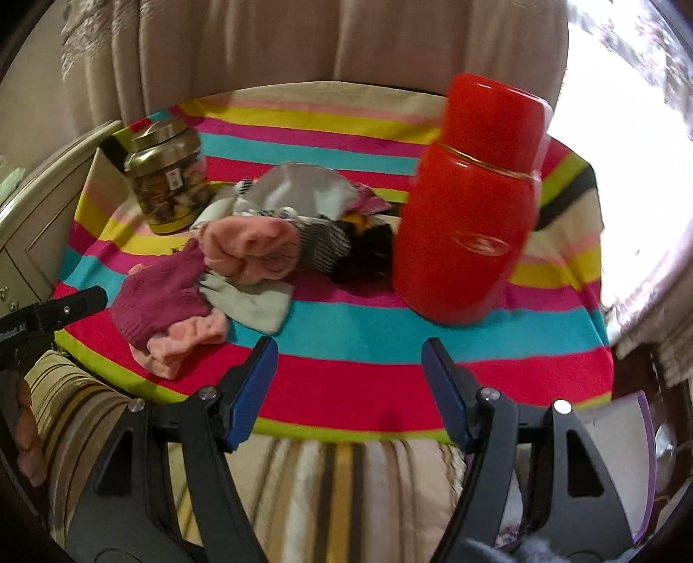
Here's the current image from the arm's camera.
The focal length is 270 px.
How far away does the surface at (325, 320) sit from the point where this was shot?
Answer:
27 cm
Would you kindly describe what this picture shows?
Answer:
A robot or hand-held gripper's view shows a brightly striped cloth holding a pile of fabric items, a lidded jar and a large red container, with curtains behind.
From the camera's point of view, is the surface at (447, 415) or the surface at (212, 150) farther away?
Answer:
The surface at (212, 150)
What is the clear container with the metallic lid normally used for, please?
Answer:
A jar like that is normally used for storing small items or food.
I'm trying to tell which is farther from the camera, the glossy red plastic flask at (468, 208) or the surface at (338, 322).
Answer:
The surface at (338, 322)
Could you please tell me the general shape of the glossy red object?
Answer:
Roughly cylindrical, with rounded edges
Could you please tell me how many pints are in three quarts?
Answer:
Six pints
